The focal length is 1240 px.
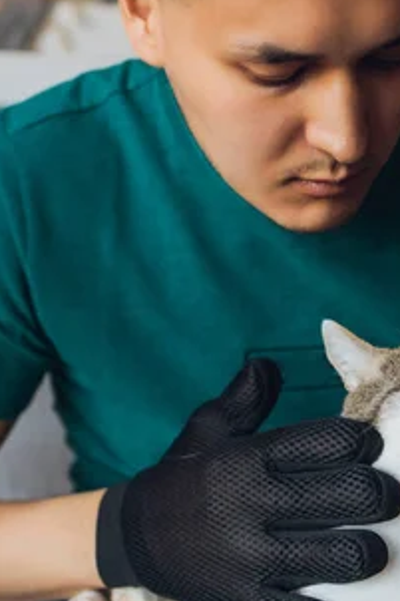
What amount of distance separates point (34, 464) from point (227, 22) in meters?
0.62

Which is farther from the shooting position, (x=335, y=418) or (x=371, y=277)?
(x=371, y=277)

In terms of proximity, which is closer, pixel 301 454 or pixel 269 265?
pixel 301 454

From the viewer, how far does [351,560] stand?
0.77 meters

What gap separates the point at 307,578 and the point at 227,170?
11.4 inches

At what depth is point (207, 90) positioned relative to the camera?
2.73 feet

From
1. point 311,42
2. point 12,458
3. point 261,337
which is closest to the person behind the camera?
point 311,42

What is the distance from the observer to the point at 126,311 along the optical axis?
99cm

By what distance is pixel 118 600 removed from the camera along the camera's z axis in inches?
37.7

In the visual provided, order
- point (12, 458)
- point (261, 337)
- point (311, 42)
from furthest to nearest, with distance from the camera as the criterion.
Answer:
point (12, 458), point (261, 337), point (311, 42)

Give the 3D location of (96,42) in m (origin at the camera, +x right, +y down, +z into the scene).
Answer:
(-0.16, -0.39, 1.87)

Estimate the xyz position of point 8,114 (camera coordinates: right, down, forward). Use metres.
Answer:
(-0.16, -0.15, 1.03)

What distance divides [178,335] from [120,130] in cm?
18

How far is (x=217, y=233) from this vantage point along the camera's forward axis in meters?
0.98

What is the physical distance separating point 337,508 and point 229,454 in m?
0.09

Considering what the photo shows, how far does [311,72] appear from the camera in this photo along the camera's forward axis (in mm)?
800

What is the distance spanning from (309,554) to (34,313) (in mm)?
332

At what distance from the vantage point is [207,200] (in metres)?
0.98

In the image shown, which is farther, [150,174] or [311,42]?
[150,174]

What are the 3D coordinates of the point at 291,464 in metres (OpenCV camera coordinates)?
(0.06, 0.11, 0.80)

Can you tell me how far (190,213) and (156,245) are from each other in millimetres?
38

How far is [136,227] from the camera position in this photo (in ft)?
3.27

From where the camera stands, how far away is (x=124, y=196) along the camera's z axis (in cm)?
100
